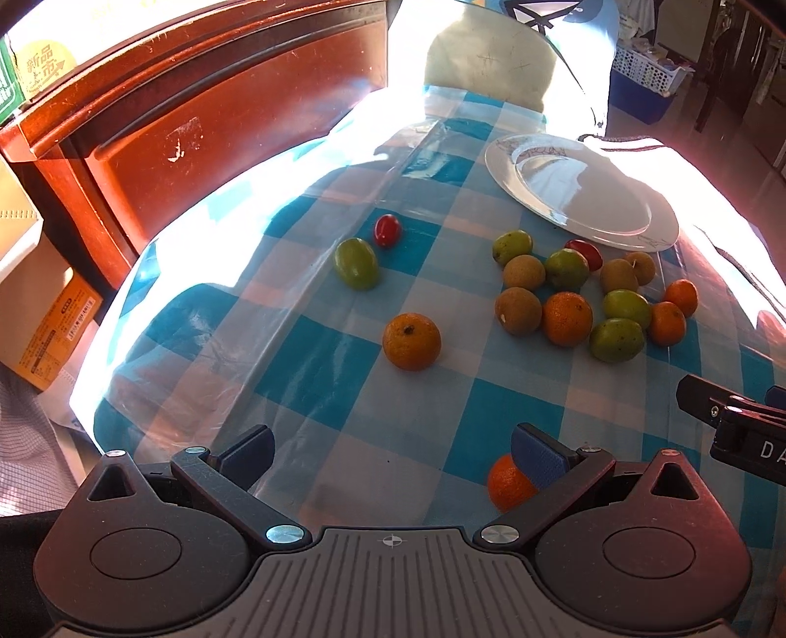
Which side border of the image, left or right, has more space between it and the white plate at (566, 182)?
left
Would you be wrong to say the white plate at (566, 182) is in neither the centre nor the left of the picture?
no
